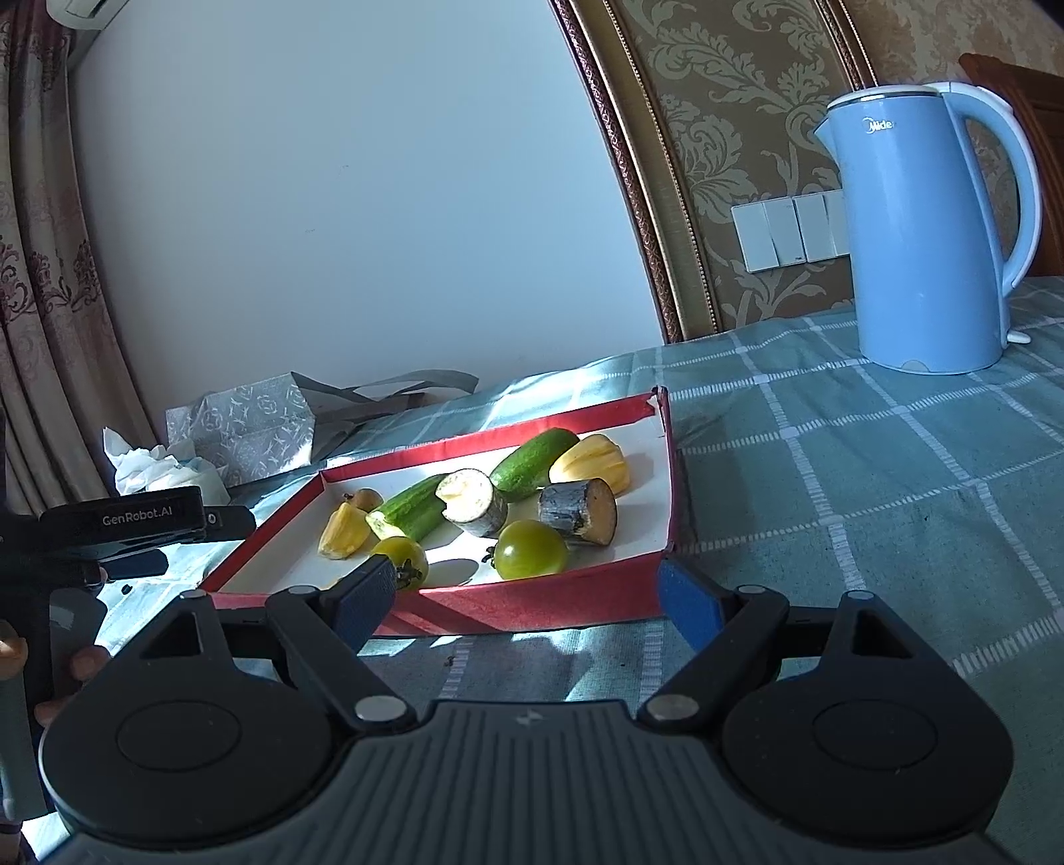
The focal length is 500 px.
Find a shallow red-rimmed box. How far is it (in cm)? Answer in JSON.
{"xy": [607, 583], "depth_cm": 18.9}
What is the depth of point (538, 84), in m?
0.586
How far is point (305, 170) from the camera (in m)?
0.717
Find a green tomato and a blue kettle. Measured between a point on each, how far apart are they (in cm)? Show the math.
Green tomato: pixel (530, 547), depth ≈ 23.1 cm
Blue kettle: pixel (932, 275), depth ≈ 26.8 cm
Difference across the image ≈ 35.4 cm
Depth difference = 26.8 - 23.1 = 3.7 cm
Straight-line distance = √(difference across the image² + depth difference²) = √(35.4² + 3.7²) = 35.6 cm
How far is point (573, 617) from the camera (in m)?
0.203
